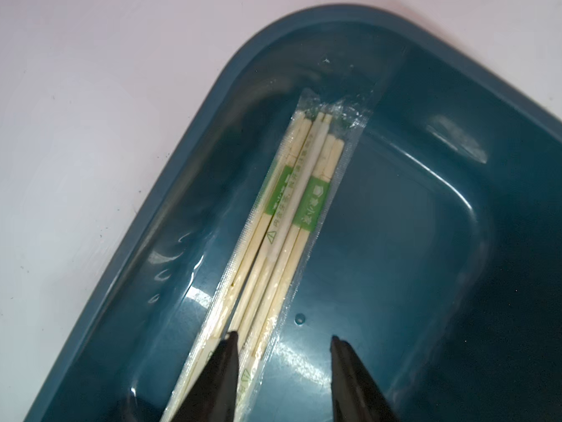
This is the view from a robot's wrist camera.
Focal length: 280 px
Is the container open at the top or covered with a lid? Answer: It is open at the top.
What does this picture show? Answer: It shows plastic-wrapped disposable chopsticks lying in a dark teal plastic bin on a pale surface, with dark gripper fingers at the bottom edge.
How far off is point 5,233 from whoever took this picture? [m] Answer: 0.163 m
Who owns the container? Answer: The photo can't tell me that.
Looking at this photo, what's the depth of point 6,87? [m] Answer: 0.158 m
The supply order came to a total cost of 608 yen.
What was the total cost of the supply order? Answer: The supply order cost 608 yen in total.
farther from camera: the storage box at 422,233 or point 492,165? Answer: The storage box at 422,233
Find the distance between point 125,413 and the camera. [m] Answer: 0.162 m
